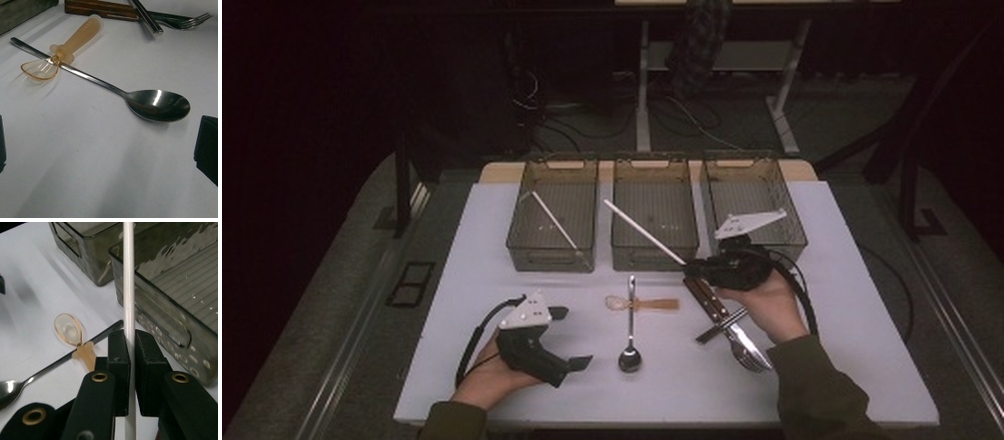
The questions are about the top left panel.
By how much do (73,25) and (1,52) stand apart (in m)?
0.10

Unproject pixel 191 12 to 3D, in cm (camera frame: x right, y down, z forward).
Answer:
(13.2, -15.8, 34.0)

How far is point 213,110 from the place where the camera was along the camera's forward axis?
0.20 m

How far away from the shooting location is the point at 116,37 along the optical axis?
246mm

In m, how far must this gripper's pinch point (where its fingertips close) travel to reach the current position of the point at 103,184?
0.04

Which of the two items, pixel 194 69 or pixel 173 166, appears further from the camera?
pixel 194 69

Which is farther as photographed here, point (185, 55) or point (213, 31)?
point (213, 31)

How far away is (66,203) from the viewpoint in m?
0.12

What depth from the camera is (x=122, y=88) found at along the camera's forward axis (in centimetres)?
19.0

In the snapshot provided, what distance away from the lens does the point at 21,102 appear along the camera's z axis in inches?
6.08

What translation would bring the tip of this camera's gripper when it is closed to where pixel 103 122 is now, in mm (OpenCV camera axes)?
(2, 3, 47)

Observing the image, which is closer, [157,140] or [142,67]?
[157,140]

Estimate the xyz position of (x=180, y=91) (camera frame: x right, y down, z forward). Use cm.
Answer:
(6.9, -1.7, 20.6)

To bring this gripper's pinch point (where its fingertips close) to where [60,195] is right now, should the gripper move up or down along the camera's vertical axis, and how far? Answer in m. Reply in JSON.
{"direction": "down", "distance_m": 0.046}

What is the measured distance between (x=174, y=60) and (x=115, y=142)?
13.7cm

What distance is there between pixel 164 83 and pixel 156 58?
1.60 inches

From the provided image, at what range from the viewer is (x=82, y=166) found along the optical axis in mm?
133

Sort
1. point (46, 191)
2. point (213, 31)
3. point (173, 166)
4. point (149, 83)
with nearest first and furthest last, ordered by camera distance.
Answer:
1. point (46, 191)
2. point (173, 166)
3. point (149, 83)
4. point (213, 31)

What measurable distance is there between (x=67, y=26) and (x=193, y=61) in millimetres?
156

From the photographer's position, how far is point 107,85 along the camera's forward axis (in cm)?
18.4

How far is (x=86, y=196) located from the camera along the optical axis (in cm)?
12.2

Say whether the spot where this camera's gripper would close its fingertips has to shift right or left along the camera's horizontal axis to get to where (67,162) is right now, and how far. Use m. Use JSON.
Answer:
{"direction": "left", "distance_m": 0.022}

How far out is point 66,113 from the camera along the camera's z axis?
158 mm

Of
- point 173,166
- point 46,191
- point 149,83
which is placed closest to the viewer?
point 46,191

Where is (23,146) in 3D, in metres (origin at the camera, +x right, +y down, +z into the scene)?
(-0.059, 0.027, 0.132)

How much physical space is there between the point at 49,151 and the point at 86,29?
0.15m

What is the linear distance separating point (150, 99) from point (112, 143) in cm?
5.2
